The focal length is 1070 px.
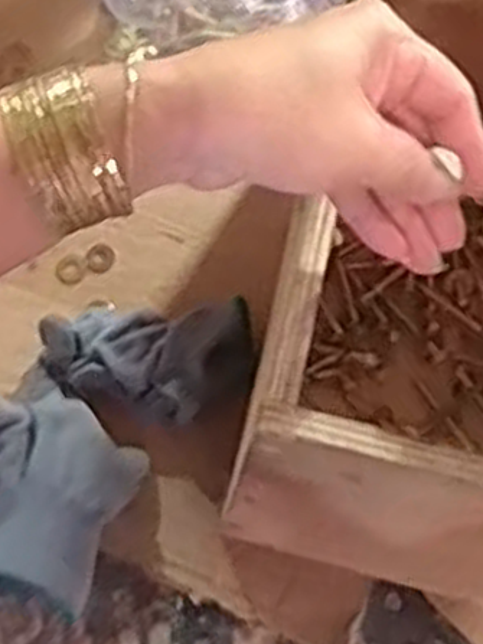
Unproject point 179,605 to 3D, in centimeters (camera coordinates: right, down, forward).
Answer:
(-3.5, 15.6, 62.0)

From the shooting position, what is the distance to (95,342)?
0.63 metres

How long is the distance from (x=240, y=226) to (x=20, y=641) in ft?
0.92

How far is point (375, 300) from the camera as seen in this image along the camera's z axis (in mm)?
666

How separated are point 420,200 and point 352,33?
6.9 cm

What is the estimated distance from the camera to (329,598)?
62.4 centimetres

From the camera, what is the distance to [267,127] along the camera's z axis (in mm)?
339

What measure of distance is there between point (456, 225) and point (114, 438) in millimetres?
295

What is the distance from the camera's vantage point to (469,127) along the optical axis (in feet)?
1.25

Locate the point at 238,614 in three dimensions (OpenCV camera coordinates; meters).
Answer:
(-0.002, 0.160, 0.619)

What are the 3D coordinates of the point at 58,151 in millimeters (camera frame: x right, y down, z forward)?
(-59, -54, 337)

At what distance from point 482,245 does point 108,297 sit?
0.793ft

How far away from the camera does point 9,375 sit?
0.66 metres

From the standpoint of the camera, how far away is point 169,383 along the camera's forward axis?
0.62 meters

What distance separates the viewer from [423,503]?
1.464 feet

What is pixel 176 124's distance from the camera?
13.21 inches

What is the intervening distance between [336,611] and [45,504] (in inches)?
6.74

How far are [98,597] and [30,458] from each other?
8.4cm
